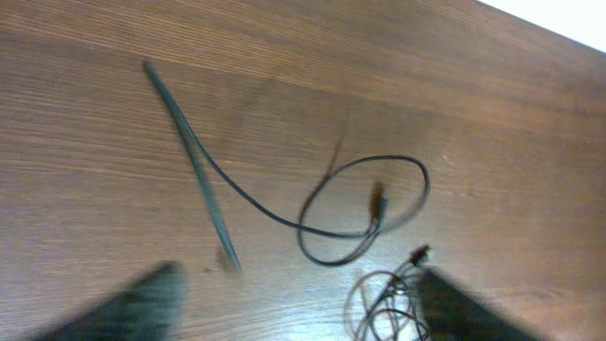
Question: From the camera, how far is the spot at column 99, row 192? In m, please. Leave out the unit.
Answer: 0.257

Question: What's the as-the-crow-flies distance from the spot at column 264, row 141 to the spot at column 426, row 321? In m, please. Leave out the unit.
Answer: 0.241

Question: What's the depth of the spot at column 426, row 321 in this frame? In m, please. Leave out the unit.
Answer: 0.087

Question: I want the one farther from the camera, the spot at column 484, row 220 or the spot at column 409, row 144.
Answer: spot at column 484, row 220

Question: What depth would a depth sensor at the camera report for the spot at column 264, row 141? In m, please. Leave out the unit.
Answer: 0.305

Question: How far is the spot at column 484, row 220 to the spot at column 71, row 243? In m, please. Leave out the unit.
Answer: 0.493

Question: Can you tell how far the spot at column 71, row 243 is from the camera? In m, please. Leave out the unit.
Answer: 0.253

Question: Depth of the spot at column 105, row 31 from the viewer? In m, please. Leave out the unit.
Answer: 0.245

